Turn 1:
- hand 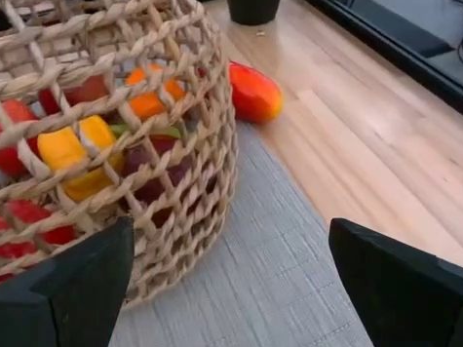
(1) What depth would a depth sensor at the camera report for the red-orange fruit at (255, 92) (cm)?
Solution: The distance from the camera to the red-orange fruit at (255, 92) comes out to 35.2 cm.
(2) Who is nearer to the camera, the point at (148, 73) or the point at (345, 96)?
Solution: From the camera's viewpoint, the closer of the point at (148, 73) and the point at (345, 96) is the point at (148, 73).
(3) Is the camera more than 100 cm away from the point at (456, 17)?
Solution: yes
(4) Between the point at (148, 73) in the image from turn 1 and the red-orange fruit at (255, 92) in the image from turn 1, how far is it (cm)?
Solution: A string stretched from the red-orange fruit at (255, 92) in the image from turn 1 to the point at (148, 73) in the image from turn 1 would measure 19.7 cm.
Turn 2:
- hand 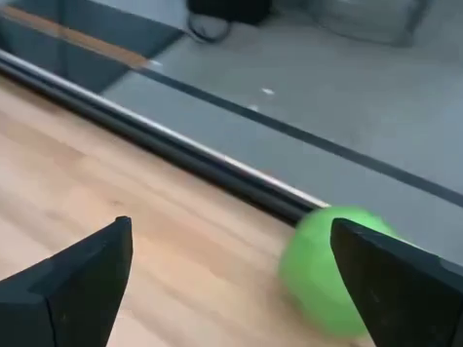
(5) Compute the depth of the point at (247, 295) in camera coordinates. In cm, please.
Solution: From where the picture was taken, the point at (247, 295) is about 23.7 cm away.
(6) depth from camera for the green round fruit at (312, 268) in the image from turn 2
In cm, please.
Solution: Seen from the camera, the green round fruit at (312, 268) in the image from turn 2 lies at a depth of 19.2 cm.
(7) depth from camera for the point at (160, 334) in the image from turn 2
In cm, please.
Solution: The distance between the lens and the point at (160, 334) in the image from turn 2 is 21.5 cm.
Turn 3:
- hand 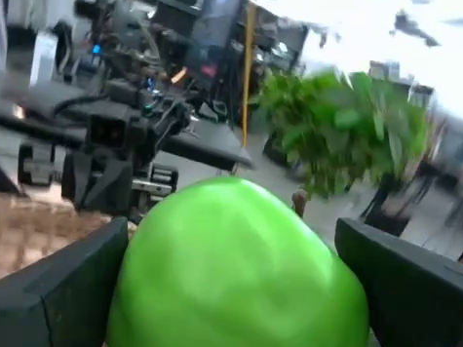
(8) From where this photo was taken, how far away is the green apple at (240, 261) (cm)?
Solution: From the lens, the green apple at (240, 261) is about 7.7 cm away.
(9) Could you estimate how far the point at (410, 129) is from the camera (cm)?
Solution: In camera coordinates, the point at (410, 129) has a depth of 41.0 cm.
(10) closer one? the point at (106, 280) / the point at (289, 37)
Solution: Of the point at (106, 280) and the point at (289, 37), the camera is closer to the point at (106, 280).
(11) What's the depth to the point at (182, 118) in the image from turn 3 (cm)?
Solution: The estimated depth of the point at (182, 118) in the image from turn 3 from the camera is 72.2 cm.
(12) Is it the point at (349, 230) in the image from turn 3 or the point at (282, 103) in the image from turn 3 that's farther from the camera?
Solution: Of the two, the point at (349, 230) in the image from turn 3 and the point at (282, 103) in the image from turn 3, the farther is the point at (282, 103) in the image from turn 3.
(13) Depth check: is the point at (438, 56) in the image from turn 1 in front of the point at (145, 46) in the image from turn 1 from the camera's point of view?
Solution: no
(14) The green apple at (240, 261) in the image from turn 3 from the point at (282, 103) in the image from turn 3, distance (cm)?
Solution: A string stretched from the green apple at (240, 261) in the image from turn 3 to the point at (282, 103) in the image from turn 3 would measure 40.7 cm.
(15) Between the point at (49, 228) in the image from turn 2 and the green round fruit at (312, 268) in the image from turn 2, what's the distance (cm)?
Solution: The distance of the point at (49, 228) in the image from turn 2 from the green round fruit at (312, 268) in the image from turn 2 is about 21.5 cm.
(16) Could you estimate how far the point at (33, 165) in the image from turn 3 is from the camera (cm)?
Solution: The z-distance from the camera to the point at (33, 165) in the image from turn 3 is 34.6 cm.
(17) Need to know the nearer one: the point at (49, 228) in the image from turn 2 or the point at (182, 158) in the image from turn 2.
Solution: Of the point at (49, 228) in the image from turn 2 and the point at (182, 158) in the image from turn 2, the lower depth value goes to the point at (49, 228) in the image from turn 2.
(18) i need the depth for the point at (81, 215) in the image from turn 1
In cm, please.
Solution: The depth of the point at (81, 215) in the image from turn 1 is 16.0 cm.
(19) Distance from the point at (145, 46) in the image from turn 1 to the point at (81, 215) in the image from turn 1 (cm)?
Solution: Between the point at (81, 215) in the image from turn 1 and the point at (145, 46) in the image from turn 1, the distance is 9.9 cm.
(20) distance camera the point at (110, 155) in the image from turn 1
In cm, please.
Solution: The point at (110, 155) in the image from turn 1 sits 15.7 cm from the camera.
